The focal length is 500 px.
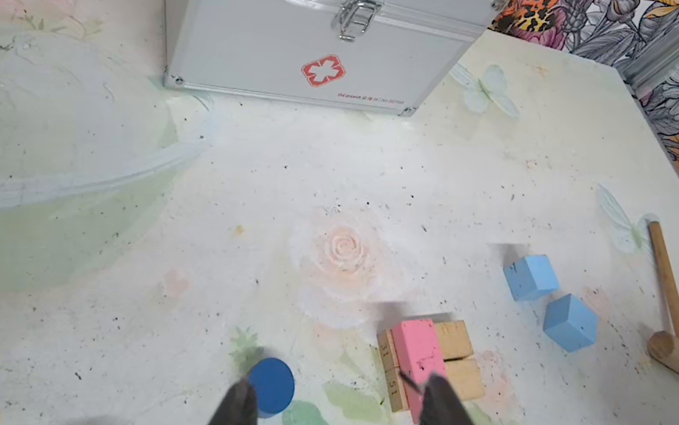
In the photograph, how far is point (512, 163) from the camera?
0.56 meters

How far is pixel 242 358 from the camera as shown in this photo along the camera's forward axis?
0.34 meters

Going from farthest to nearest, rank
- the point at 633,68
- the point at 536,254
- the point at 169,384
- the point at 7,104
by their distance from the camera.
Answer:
1. the point at 633,68
2. the point at 536,254
3. the point at 7,104
4. the point at 169,384

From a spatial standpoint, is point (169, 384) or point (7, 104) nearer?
point (169, 384)

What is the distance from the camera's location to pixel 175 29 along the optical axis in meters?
0.37

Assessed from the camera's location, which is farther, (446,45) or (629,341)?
(629,341)

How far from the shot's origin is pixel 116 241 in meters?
0.34

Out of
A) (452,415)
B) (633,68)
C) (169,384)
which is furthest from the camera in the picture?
(633,68)

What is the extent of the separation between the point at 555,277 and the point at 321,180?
228mm

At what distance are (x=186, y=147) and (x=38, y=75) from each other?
0.12 meters

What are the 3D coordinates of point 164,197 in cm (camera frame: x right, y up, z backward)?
(-12.6, 1.2, -36.4)

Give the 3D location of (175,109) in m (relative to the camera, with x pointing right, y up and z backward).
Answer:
(-0.133, 0.080, -0.399)

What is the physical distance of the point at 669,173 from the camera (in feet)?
2.32

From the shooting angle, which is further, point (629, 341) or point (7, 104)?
point (629, 341)

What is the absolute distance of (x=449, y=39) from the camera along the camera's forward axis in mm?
419

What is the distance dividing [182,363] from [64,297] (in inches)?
3.12

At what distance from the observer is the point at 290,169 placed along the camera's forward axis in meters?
0.42

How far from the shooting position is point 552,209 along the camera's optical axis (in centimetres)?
55.7

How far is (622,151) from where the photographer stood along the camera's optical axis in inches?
26.82

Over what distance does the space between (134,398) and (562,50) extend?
2.457 ft

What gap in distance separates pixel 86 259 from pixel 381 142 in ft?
0.90

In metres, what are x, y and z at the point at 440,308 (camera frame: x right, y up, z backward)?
(0.083, -0.070, -0.431)

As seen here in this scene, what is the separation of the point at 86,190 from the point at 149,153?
0.05 m
